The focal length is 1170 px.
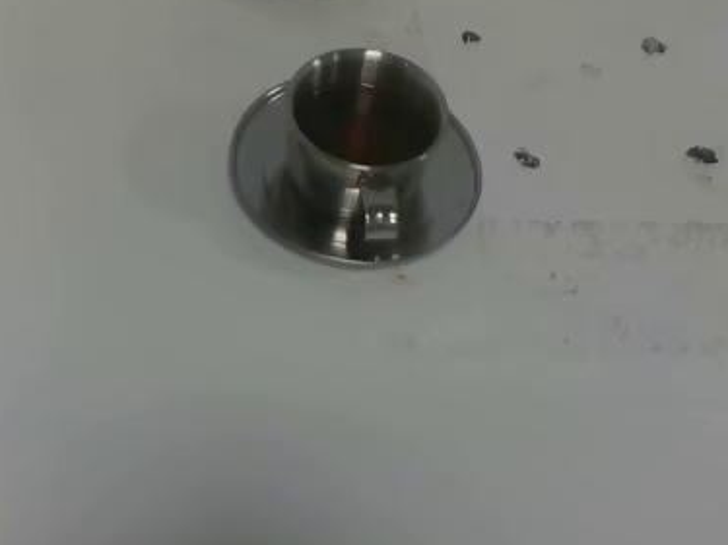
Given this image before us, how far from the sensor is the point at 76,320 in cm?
40.0

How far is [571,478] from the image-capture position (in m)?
0.390

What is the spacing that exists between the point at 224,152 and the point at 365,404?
0.121 m

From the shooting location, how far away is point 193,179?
444 millimetres

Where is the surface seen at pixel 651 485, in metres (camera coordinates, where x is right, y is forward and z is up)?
(0.094, 0.393, -0.070)

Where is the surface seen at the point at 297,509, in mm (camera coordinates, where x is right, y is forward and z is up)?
(-21, 370, -75)

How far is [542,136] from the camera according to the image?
479 millimetres

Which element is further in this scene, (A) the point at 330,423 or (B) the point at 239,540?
(A) the point at 330,423

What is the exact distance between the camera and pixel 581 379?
41.3cm

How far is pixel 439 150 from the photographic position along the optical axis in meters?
0.451

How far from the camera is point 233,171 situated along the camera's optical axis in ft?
1.461

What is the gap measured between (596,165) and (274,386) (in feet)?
0.540

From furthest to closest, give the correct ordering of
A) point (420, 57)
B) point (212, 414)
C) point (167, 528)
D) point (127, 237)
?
point (420, 57) → point (127, 237) → point (212, 414) → point (167, 528)

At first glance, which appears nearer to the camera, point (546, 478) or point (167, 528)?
point (167, 528)

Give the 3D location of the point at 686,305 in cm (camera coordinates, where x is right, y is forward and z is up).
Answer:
(11.6, 43.8, -1.2)

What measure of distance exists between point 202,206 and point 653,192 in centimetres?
17.4

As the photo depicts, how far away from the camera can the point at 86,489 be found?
0.364 meters

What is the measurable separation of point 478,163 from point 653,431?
12.3 cm

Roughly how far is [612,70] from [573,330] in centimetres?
13.5

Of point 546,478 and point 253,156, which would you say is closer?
point 546,478

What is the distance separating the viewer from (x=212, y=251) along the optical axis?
1.396 ft

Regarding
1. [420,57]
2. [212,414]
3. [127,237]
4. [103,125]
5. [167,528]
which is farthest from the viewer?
[420,57]

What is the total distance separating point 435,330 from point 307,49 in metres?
0.143
